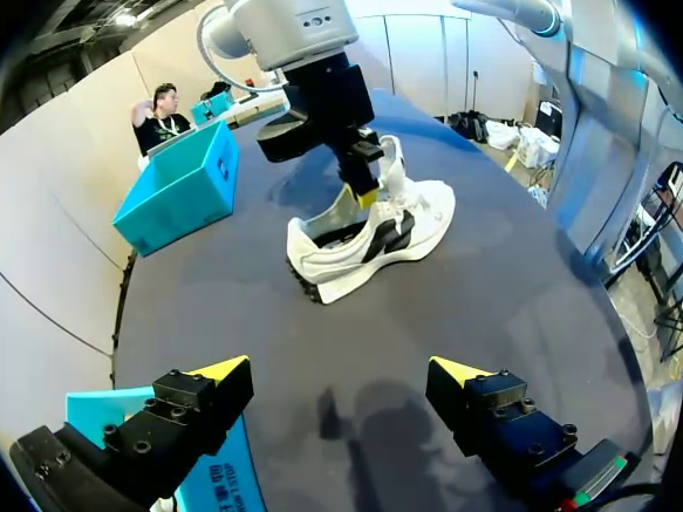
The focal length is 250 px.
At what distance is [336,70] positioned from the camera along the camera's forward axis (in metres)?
0.172

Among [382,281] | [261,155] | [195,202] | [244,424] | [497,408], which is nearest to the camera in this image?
[497,408]

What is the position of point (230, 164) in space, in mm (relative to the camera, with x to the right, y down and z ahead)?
(-307, -256, 606)

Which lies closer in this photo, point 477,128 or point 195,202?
point 195,202

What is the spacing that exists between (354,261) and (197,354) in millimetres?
289

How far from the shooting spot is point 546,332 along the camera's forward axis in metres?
0.254

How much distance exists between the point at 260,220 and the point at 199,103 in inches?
64.24

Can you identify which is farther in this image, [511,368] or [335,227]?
[335,227]

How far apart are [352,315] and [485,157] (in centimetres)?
51.6

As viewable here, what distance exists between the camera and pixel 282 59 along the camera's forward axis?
14.8cm

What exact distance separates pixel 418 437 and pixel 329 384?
0.129 m

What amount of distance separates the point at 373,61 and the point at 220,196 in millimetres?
2057

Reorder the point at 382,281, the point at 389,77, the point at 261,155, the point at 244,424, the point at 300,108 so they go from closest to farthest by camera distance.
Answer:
the point at 300,108, the point at 244,424, the point at 382,281, the point at 261,155, the point at 389,77

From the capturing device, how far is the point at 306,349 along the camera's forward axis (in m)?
0.312

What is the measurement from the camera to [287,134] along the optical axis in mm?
197

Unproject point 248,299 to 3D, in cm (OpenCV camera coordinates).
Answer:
(-14.9, 6.9, 37.6)

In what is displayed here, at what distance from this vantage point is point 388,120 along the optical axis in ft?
2.308

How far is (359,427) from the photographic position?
0.786 ft

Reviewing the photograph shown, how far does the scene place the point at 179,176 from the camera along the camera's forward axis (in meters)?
0.727

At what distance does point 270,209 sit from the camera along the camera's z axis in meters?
0.508

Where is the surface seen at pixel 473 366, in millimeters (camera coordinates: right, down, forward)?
(167, 136, 257)

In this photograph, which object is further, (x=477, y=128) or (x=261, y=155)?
(x=477, y=128)

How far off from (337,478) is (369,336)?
0.191 m
